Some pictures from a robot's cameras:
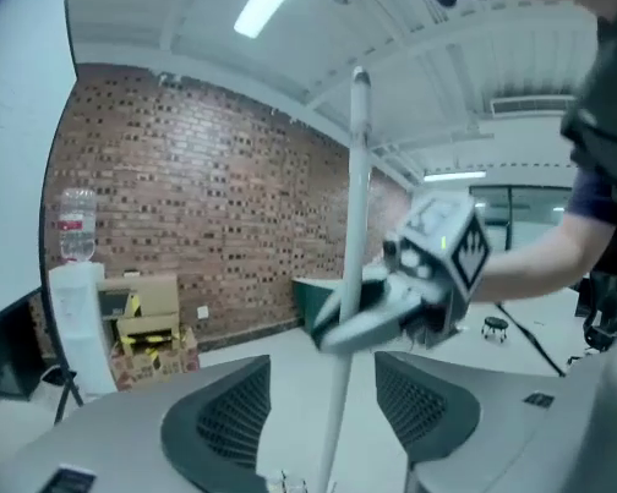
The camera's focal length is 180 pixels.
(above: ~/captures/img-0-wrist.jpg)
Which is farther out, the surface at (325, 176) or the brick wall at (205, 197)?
The surface at (325, 176).
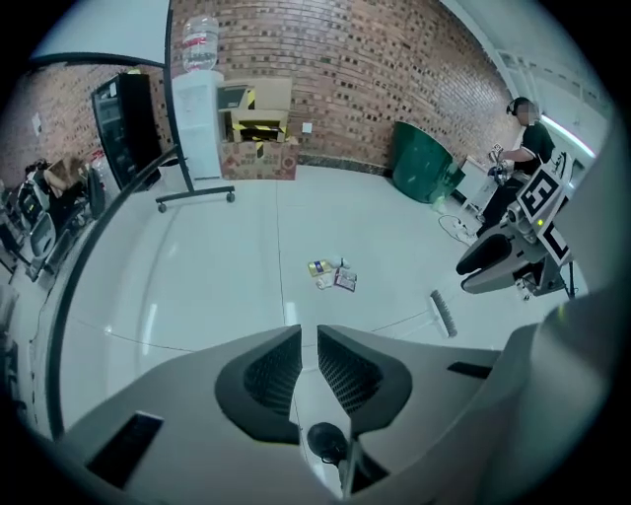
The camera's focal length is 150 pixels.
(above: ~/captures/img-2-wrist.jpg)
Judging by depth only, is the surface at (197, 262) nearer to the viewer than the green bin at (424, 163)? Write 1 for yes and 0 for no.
1
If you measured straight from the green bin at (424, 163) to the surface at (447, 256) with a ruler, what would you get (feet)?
Around 3.0 feet, point to point.
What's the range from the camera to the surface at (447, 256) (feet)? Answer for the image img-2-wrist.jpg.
Depth: 2.9 feet.
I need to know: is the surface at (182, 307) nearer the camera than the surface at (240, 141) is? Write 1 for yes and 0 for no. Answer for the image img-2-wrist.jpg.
1
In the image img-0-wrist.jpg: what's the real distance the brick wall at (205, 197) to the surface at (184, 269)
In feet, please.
Close to 2.1 feet.
